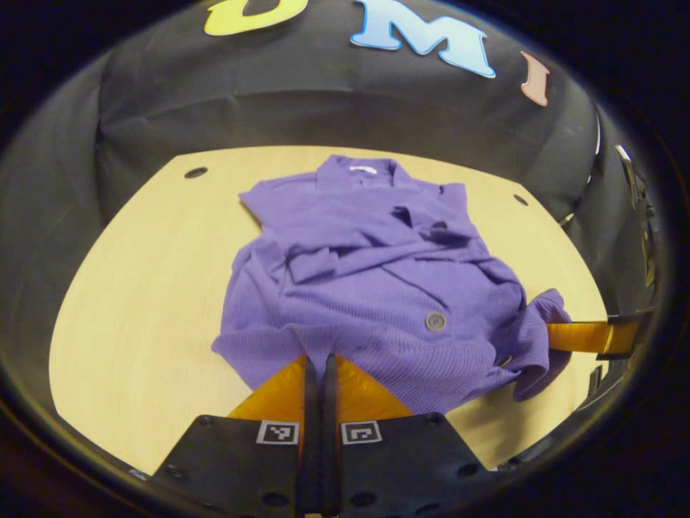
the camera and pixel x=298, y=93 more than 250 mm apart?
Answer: yes
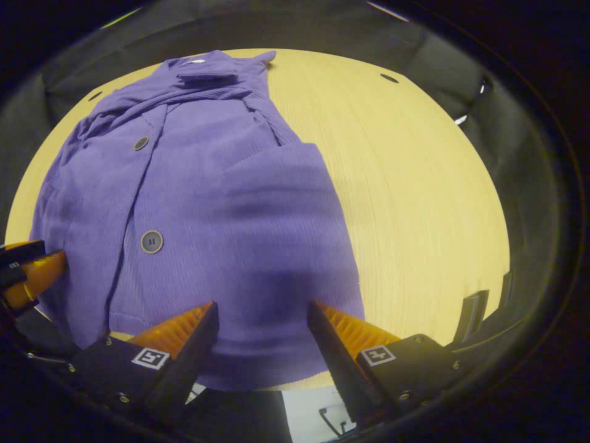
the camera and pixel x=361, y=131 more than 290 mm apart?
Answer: no
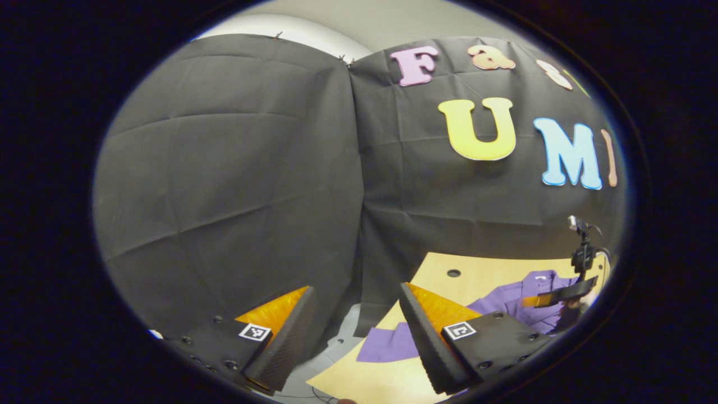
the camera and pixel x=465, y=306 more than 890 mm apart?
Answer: no
